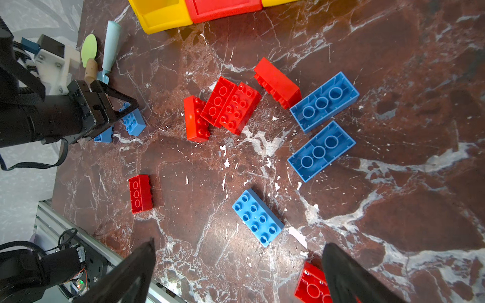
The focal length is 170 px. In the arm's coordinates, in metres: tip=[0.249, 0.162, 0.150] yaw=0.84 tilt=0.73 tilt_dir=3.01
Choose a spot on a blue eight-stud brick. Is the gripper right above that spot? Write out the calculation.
Blue eight-stud brick: pixel (258, 217)
Where the gripper would land: (286, 207)
Offset right in the picture ≈ -0.032 m
Offset up in the picture ≈ -0.012 m
Picture right, in the arm's axes = (cos(yaw), sin(yaw)) = (cos(0.84), sin(0.84)) = (0.667, 0.745)
Picture up, in the arm's axes = (-sin(yaw), cos(yaw)) = (-0.745, 0.667)
Move = offset right × picture right + offset up × picture up = -0.032 × (0.667, 0.745) + (-0.012) × (-0.745, 0.667) = (-0.012, -0.032) m
Goal = tip + move = (0.249, 0.162) + (-0.012, -0.032) = (0.237, 0.130) m
Length of the move = √((-0.012)² + (-0.032)²) = 0.034 m
Lined up (within 0.02 m)? 0.034 ≥ 0.02, so no
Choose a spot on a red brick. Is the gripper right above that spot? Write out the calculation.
Red brick: pixel (312, 285)
Where the gripper would land: (286, 207)
Offset right in the picture ≈ 0.029 m
Offset up in the picture ≈ -0.073 m
Picture right, in the arm's axes = (cos(yaw), sin(yaw)) = (cos(0.84), sin(0.84)) = (0.667, 0.745)
Picture up, in the arm's axes = (-sin(yaw), cos(yaw)) = (-0.745, 0.667)
Move = offset right × picture right + offset up × picture up = 0.029 × (0.667, 0.745) + (-0.073) × (-0.745, 0.667) = (0.074, -0.027) m
Goal = tip + move = (0.249, 0.162) + (0.074, -0.027) = (0.323, 0.135) m
Length of the move = √(0.074² + (-0.027)²) = 0.079 m
Lined up (within 0.02 m)? 0.079 ≥ 0.02, so no
